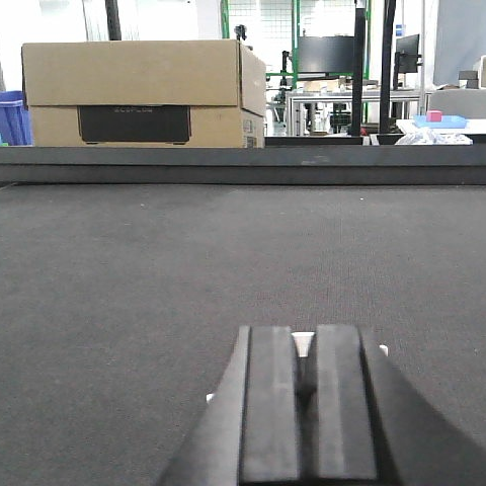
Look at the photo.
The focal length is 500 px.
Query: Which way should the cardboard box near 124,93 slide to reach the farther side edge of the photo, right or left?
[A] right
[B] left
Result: A
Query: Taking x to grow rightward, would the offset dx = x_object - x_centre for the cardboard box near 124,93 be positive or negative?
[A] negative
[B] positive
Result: A
